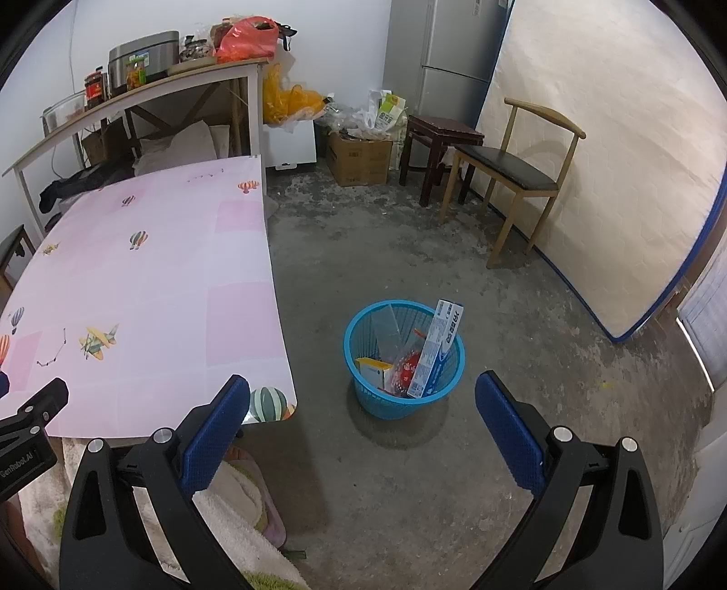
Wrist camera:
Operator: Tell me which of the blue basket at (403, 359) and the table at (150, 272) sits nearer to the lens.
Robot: The table is nearer the lens.
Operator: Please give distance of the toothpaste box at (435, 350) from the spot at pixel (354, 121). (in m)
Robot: The distance is about 1.390 m.
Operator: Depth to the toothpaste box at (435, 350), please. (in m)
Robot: 0.507 m or so.
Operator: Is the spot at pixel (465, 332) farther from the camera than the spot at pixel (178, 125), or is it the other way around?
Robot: Looks like the spot at pixel (178, 125).
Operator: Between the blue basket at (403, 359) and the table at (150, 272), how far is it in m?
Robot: approx 0.463 m
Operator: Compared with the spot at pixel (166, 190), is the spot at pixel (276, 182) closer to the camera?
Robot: No
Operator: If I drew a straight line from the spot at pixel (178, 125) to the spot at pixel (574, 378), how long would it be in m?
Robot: The distance is about 2.373 m.
